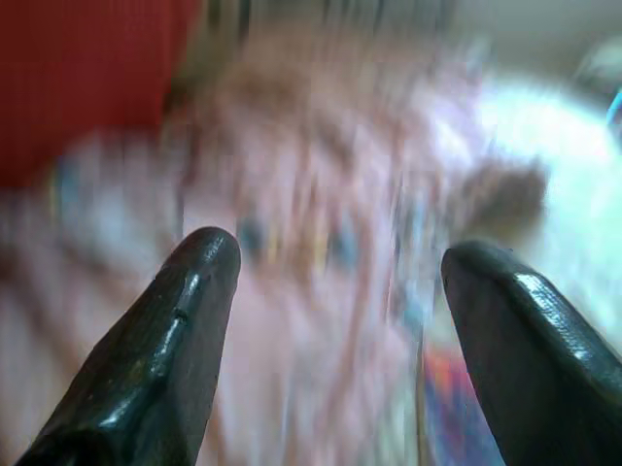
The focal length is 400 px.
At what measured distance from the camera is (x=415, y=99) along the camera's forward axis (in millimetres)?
855

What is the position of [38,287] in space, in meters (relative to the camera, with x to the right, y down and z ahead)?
(-0.198, 0.040, 0.278)

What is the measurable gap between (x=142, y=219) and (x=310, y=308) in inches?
6.80

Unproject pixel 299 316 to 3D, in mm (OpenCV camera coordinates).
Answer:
(-12, 78, 362)

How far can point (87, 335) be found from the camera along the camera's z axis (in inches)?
10.39

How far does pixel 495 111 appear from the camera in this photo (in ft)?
2.960

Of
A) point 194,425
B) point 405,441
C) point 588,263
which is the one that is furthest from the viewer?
point 588,263

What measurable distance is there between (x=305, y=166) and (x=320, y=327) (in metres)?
0.279

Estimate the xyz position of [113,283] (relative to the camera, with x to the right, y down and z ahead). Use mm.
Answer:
(-150, 38, 291)

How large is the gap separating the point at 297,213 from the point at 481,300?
1.252ft

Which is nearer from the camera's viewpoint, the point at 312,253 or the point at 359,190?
the point at 312,253

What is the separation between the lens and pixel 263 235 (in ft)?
1.368

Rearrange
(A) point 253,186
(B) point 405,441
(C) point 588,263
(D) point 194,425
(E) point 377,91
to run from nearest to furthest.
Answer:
(D) point 194,425, (B) point 405,441, (A) point 253,186, (C) point 588,263, (E) point 377,91

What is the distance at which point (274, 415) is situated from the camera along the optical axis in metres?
0.301

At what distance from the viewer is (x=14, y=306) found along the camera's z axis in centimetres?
27.0

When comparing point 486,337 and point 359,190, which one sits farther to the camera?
point 359,190

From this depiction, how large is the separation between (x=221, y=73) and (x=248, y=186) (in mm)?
511

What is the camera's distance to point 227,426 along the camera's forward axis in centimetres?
27.4

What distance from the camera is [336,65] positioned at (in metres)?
0.909

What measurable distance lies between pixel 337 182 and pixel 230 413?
0.318 metres

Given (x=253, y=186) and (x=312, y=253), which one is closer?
(x=312, y=253)

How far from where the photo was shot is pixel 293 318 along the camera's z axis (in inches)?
14.05

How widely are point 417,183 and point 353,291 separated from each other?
216mm
